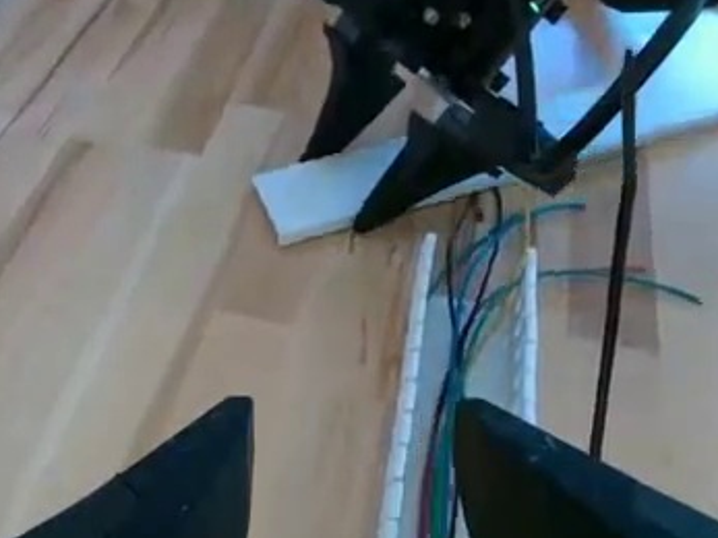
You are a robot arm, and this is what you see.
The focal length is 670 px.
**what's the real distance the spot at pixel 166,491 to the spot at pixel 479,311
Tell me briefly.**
Around 0.288 meters, point to point.

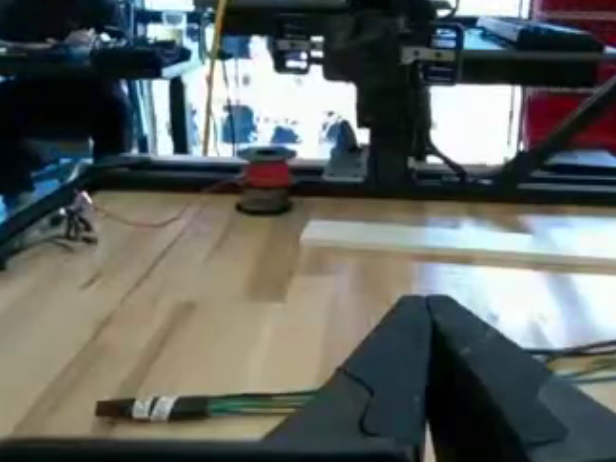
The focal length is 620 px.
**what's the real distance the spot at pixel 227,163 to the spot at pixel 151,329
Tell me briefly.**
Around 0.413 meters, point to point.

